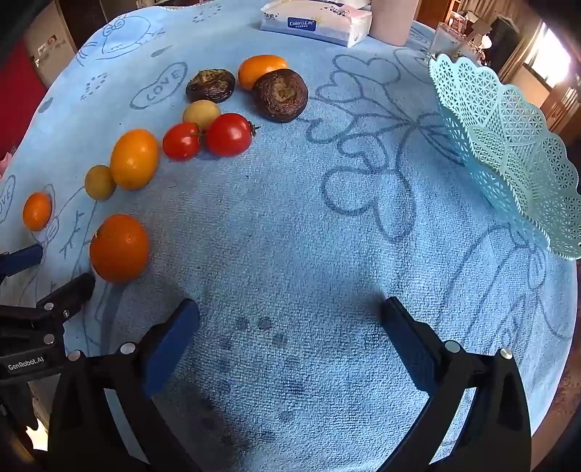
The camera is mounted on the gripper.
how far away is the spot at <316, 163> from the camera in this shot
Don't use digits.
Five inches.
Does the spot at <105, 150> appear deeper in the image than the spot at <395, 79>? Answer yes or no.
No.
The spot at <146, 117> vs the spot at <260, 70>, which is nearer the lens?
The spot at <260, 70>.
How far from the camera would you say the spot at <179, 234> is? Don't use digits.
Five inches.
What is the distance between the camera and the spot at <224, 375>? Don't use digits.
Four inches.
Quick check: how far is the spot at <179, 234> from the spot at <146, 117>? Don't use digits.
Five inches.
